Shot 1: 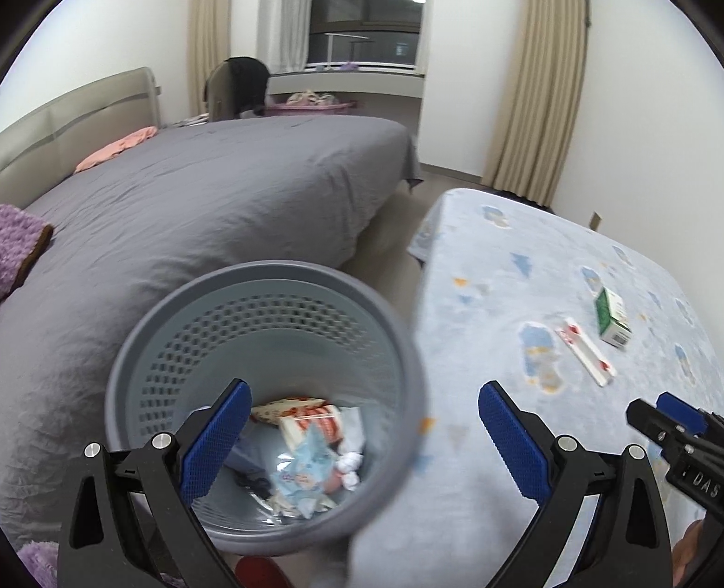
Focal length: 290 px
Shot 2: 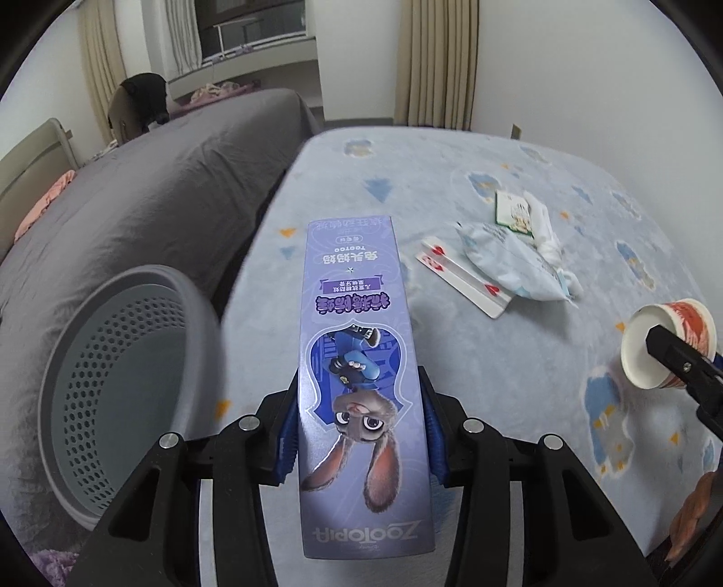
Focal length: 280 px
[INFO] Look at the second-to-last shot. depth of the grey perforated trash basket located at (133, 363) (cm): 19
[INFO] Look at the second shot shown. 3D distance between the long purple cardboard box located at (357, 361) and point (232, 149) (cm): 70
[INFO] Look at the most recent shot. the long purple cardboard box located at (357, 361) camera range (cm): 10
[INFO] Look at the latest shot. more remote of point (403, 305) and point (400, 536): point (403, 305)
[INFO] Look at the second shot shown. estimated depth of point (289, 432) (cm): 8
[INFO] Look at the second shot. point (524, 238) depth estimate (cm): 21
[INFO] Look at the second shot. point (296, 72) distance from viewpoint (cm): 173
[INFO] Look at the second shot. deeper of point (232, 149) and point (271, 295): point (232, 149)
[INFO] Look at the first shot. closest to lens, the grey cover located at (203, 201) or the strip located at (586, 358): strip
